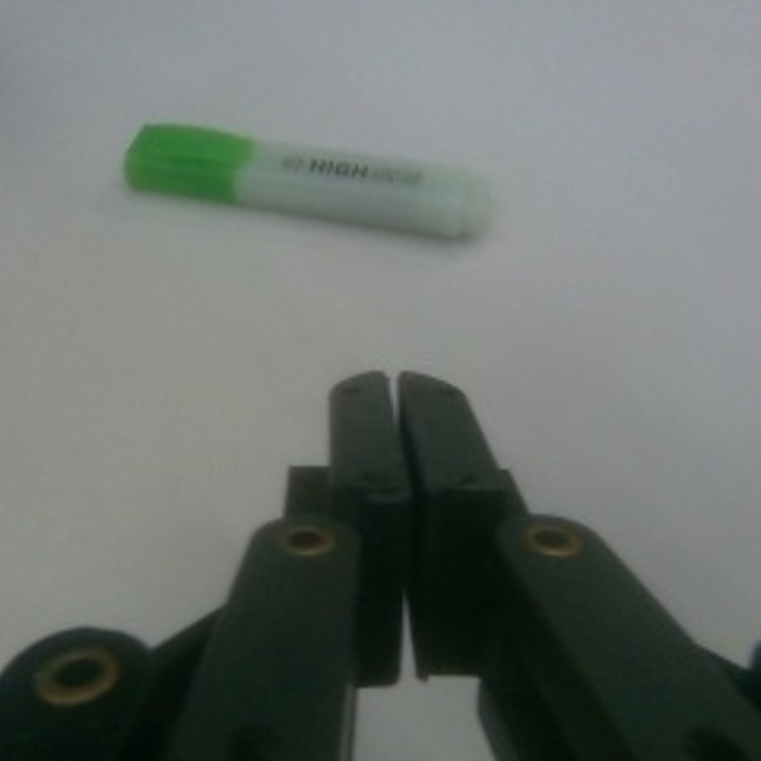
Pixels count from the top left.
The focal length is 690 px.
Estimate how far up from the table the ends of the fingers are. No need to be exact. 6 centimeters.
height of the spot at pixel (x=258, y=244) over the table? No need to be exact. 0 centimeters.
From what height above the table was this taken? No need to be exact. 16 centimeters.
